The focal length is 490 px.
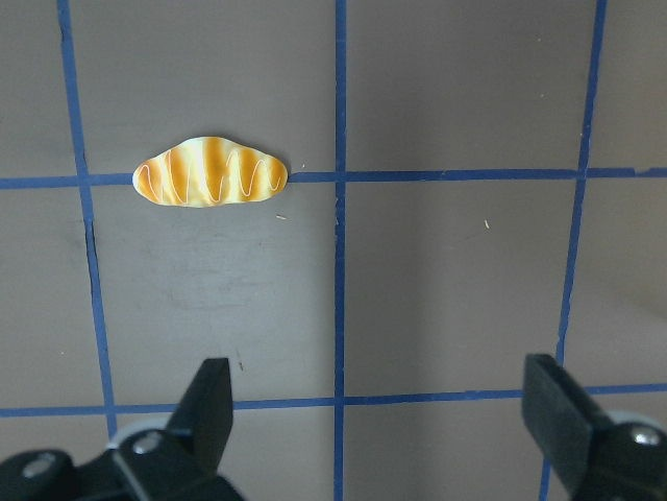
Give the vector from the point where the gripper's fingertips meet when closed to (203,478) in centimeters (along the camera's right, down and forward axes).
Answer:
(-3.5, 0.0, -7.8)

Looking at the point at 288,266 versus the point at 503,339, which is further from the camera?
the point at 503,339

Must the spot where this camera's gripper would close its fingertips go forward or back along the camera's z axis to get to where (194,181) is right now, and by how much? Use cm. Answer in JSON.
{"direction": "forward", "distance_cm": 27.1}

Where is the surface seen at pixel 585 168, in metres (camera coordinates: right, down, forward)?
(0.242, -0.080, 0.485)

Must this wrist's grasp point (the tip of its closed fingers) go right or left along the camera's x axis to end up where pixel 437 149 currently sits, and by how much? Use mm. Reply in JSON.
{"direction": "right", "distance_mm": 81}

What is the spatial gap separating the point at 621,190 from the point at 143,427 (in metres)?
0.56

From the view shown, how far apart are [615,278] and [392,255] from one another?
9.49 inches

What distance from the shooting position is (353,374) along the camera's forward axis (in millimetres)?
524

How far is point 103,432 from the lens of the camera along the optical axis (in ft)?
1.71

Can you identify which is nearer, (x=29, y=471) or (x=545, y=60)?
(x=29, y=471)

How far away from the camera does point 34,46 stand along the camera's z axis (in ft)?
1.40

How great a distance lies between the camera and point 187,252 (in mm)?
480

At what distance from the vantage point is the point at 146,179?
1.426 ft

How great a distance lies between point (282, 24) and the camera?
0.44 m

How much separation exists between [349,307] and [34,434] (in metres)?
0.36

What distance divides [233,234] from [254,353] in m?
0.13

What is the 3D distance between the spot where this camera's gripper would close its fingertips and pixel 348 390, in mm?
387

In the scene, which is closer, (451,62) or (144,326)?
(451,62)

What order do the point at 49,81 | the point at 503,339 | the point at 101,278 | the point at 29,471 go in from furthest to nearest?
the point at 503,339
the point at 101,278
the point at 49,81
the point at 29,471

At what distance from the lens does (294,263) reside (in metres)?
0.49

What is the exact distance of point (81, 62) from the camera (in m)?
0.43

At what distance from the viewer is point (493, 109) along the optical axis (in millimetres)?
466

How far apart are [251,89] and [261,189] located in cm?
9.3

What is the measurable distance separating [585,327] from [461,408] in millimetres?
161

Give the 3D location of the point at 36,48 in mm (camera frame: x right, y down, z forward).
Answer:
(-269, -176, 427)

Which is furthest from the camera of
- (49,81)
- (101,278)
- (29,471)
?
(101,278)

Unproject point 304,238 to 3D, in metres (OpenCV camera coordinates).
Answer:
(-0.037, -0.010, 0.485)
